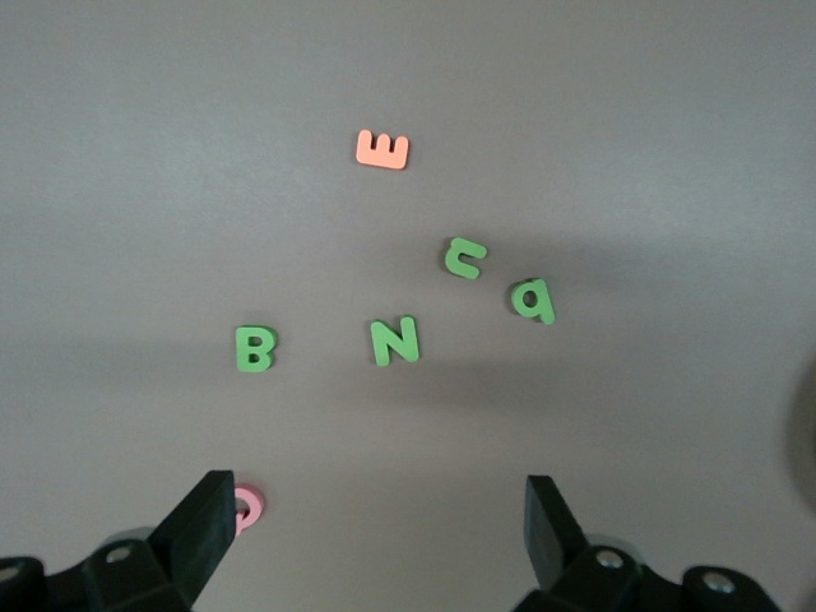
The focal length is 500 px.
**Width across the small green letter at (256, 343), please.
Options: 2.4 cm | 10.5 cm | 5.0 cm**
2.4 cm

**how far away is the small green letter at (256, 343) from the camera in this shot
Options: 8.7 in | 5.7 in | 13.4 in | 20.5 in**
13.4 in

